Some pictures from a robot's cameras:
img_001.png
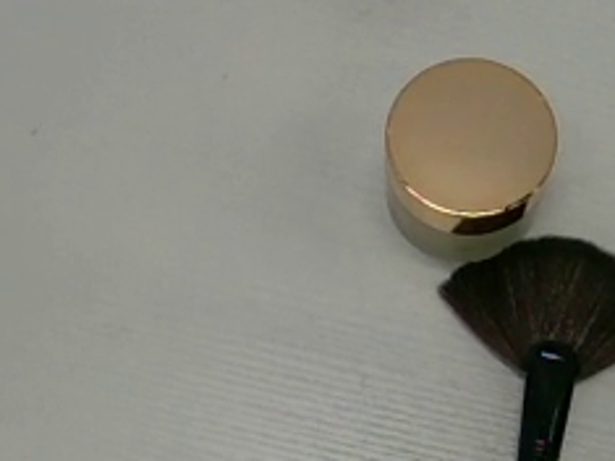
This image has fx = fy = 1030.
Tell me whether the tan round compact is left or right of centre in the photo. right
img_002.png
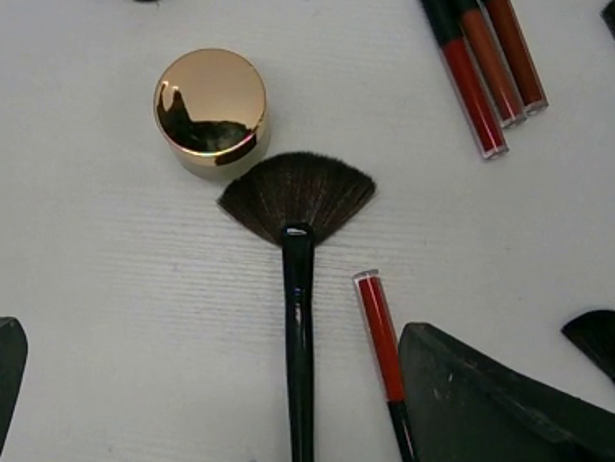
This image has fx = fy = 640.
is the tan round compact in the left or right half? left
